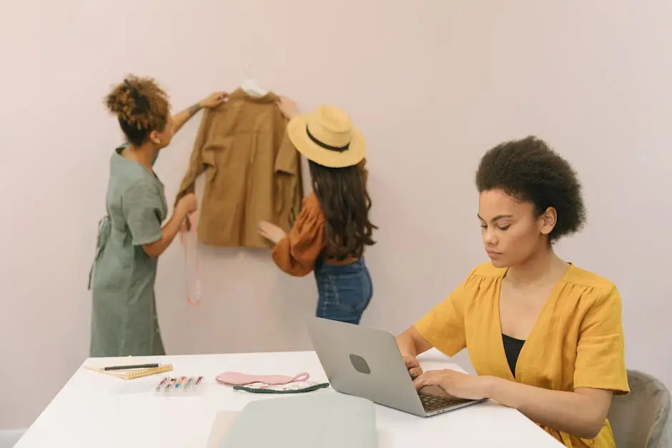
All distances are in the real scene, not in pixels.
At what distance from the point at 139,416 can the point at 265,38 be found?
173cm

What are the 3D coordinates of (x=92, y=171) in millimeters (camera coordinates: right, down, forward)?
(-973, -211, 2602)

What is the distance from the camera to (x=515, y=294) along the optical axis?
155 centimetres

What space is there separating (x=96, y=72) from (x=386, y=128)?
1.18 metres

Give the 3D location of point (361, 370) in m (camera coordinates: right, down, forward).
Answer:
(0.05, 0.31, 1.38)

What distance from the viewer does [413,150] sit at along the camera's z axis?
2.76 metres

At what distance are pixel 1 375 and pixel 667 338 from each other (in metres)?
2.86

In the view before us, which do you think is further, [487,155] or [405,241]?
[405,241]

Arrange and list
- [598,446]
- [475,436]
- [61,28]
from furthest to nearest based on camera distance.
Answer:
1. [61,28]
2. [598,446]
3. [475,436]

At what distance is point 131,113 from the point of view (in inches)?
88.7

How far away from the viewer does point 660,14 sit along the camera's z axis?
110 inches

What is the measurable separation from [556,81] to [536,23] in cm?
26

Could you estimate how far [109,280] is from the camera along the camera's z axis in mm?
2268

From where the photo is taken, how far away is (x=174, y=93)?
2609 mm

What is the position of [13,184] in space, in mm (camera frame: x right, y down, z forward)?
(-1275, -156, 2576)

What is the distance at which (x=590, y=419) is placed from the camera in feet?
4.40

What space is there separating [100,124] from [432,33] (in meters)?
1.40

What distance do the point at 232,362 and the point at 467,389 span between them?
25.8 inches

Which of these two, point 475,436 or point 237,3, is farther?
point 237,3

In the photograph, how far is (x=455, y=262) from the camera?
2.85m

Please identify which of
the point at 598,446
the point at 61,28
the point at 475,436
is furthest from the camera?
the point at 61,28

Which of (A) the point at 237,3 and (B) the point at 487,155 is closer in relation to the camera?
(B) the point at 487,155

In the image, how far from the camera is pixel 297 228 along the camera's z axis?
7.75 ft
